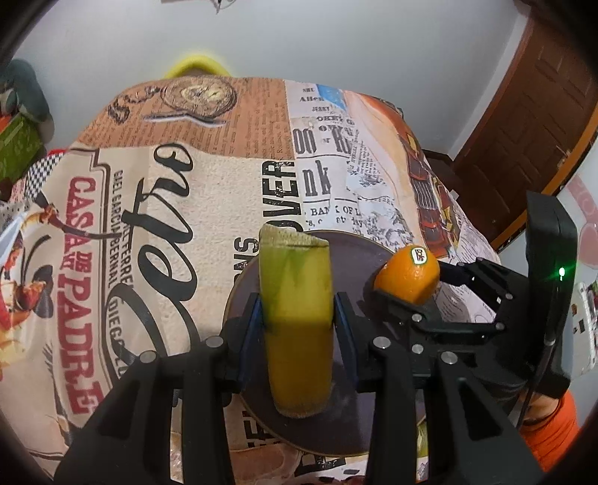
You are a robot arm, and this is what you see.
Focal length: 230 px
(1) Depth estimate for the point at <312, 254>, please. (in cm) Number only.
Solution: 10.7
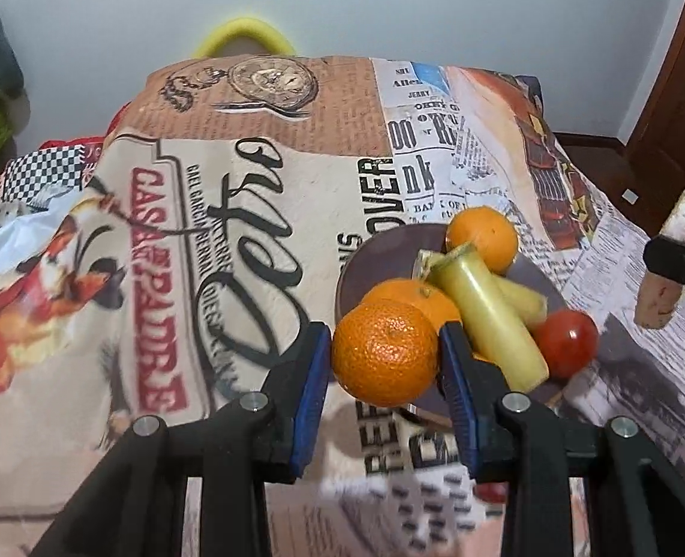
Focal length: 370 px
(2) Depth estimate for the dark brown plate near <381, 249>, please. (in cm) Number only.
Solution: 30.2
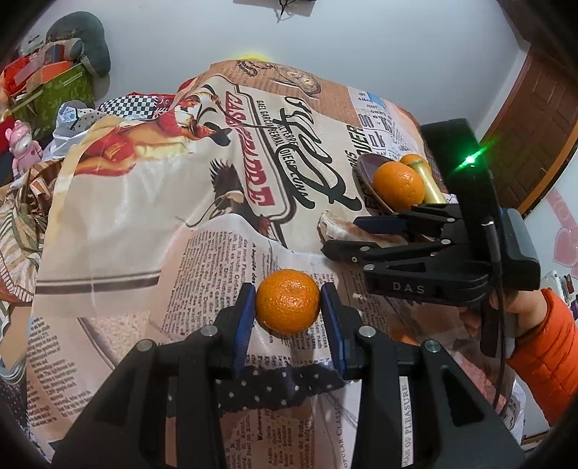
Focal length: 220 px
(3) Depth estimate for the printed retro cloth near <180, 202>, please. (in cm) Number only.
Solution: 17.8
